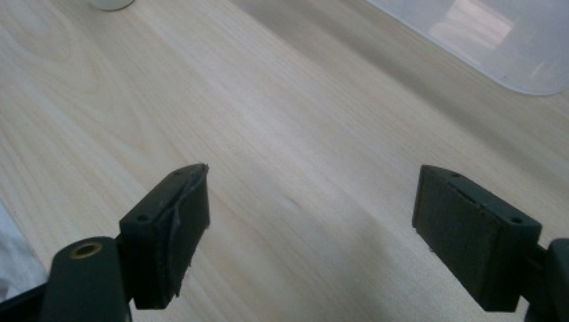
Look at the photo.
How far is the spot at pixel (x=309, y=197) from where the picture was taken? Roughly is fine.
Answer:
Approx. 5 inches.
Next: the spot at pixel (x=521, y=247) or the spot at pixel (x=28, y=279), which is closer to the camera?
Answer:
The spot at pixel (x=521, y=247).
Is the distance from the camera to the spot at pixel (x=517, y=270) greater than the distance to the spot at pixel (x=389, y=295)?
Answer:
No.
Can you tell how far the spot at pixel (x=426, y=298) is from the camera? Roughly is fine.
Answer:
Approx. 5 inches.
What's the as-the-crow-flies distance from the spot at pixel (x=426, y=298) to the spot at pixel (x=28, y=279)? Roughly is fine.
Answer:
Approx. 6 inches.
